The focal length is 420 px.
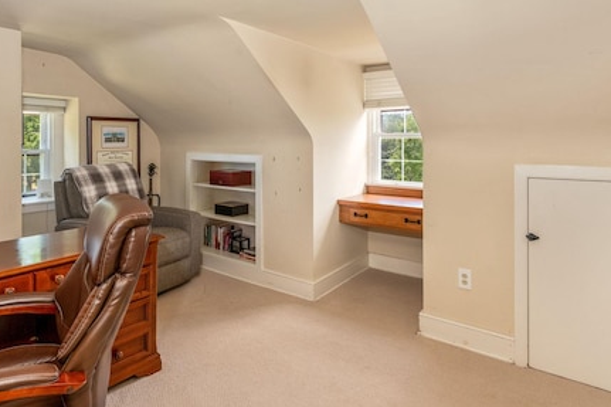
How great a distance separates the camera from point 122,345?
7.34 ft

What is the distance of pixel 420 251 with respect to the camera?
4020mm

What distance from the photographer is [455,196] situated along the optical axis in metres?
2.71

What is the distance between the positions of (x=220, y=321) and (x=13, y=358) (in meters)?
1.63

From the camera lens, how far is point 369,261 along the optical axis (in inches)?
170

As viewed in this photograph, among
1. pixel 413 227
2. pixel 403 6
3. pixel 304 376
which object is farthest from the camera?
pixel 413 227

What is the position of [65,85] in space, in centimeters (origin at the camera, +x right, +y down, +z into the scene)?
(-224, -110, 375)

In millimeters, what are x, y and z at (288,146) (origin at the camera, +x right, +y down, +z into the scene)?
(-149, -497, 3539)

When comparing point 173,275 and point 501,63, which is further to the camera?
point 173,275

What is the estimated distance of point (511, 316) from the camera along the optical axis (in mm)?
2595

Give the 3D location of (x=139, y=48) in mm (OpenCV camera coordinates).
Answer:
(-1330, -1242, 3200)

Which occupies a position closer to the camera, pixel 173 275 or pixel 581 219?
pixel 581 219

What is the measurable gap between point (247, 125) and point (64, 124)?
1.85 meters

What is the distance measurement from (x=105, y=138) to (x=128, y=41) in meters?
1.30

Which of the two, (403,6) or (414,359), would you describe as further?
(414,359)

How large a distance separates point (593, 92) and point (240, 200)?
329 centimetres

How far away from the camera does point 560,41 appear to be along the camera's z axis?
189 centimetres

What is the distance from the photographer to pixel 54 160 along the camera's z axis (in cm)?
393

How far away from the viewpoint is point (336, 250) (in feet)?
12.5

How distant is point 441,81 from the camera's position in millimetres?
2331

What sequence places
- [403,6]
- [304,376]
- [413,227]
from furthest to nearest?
[413,227], [304,376], [403,6]

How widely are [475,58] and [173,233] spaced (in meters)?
2.77

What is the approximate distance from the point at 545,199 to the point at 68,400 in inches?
95.3
